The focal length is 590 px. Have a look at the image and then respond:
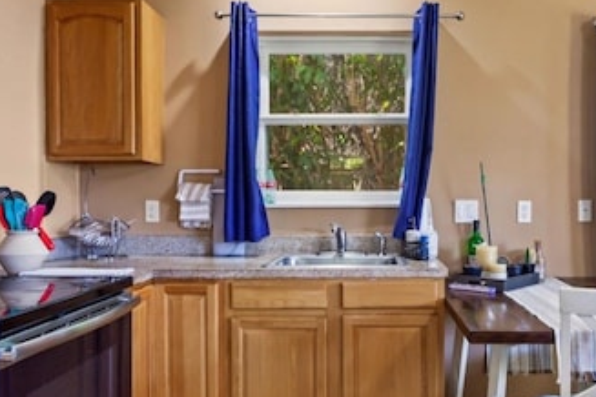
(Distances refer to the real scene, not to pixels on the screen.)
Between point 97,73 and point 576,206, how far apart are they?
2417 mm

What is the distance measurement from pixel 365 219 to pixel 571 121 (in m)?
1.17

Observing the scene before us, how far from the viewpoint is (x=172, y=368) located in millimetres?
2567

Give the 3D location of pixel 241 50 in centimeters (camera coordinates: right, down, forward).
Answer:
(-25, -71, 288)

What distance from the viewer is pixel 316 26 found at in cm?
304

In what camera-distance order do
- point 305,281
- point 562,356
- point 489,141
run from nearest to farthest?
1. point 562,356
2. point 305,281
3. point 489,141

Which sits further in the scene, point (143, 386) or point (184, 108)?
point (184, 108)

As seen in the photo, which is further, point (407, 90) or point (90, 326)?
point (407, 90)

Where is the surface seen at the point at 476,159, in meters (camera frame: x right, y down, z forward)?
(0.92, -0.20, 2.95)

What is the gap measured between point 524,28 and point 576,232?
108 centimetres

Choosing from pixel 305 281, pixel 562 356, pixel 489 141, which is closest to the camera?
pixel 562 356

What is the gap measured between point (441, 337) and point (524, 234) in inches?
34.2

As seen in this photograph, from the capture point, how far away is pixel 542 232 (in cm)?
291

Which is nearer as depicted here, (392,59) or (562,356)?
(562,356)

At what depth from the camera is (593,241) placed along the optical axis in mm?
2887

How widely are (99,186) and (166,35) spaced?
0.84m

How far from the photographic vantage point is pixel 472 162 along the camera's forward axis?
2.95 m

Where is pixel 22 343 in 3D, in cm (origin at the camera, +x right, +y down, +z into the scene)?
(-65, 35, 153)

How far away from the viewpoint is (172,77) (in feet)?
10.3

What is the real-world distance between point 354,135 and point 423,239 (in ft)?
2.37

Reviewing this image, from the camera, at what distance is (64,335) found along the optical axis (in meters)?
1.72

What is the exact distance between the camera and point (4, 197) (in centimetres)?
248

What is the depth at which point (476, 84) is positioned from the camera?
116 inches
